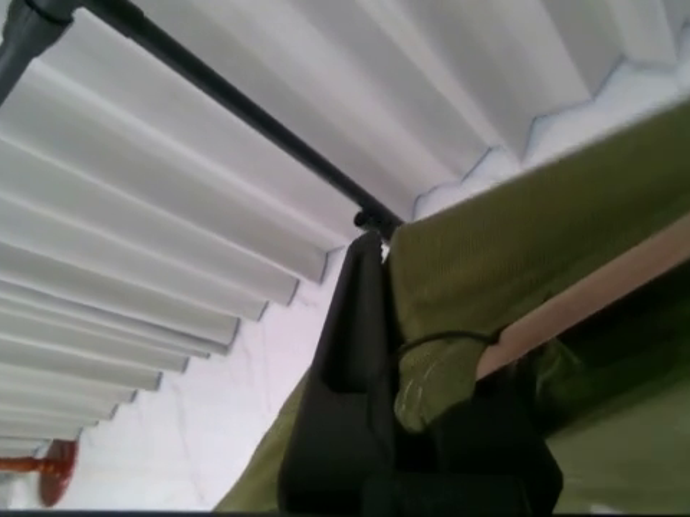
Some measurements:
Compared with the surface at x=339, y=234, is the surface at x=107, y=407 farther from the camera? (Y/N)
Answer: Y
Which is farther away in this picture, the surface at x=107, y=95 or the surface at x=210, y=487?
Answer: the surface at x=210, y=487
What depth would a depth sensor at the camera report for the surface at x=224, y=188? A rough figure will do. Spell it out.
Answer: one hundred thirty-five centimetres
How far from the surface at x=339, y=234 is the surface at x=210, y=487? A rough figure will do. Spell it out.
Answer: one hundred three centimetres
Is the gap between the camera and the surface at x=233, y=453 smaller than 100 centimetres? (Y/N)
Answer: N
Measure the surface at x=107, y=95 to the surface at x=107, y=407, straight line. A rough figure will do. Spell it out.
Answer: one hundred seventy-two centimetres
what is distance of the surface at x=348, y=61 to the camera
A rough figure will do. Spell it out.
Answer: one hundred eight centimetres
What's the distance between the surface at x=224, y=188 and the surface at x=348, y=61? A rough figure will do. Spell it out.
Answer: fifty-one centimetres
